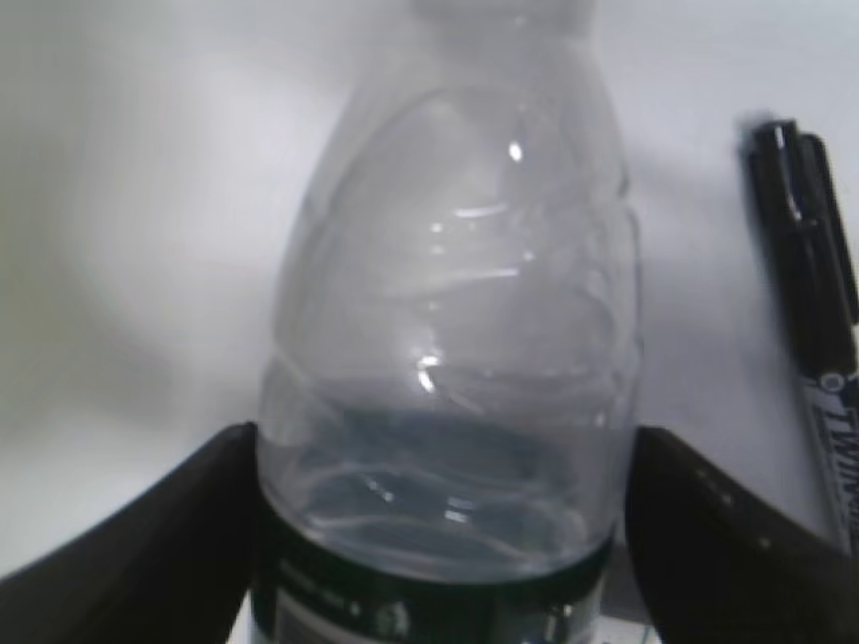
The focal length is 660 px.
How much should the end effector move right or left, up or down, and forward or back to get to the bottle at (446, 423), in millimeters? Use signs: + is left and up and forward. [0, 5, 16]
Looking at the gripper, is the pen off to its left or its right? right
Quick one: in the hand's frame, is the pen up or down from the tool line, and how far, in millimeters? Use signs: + is up. 55
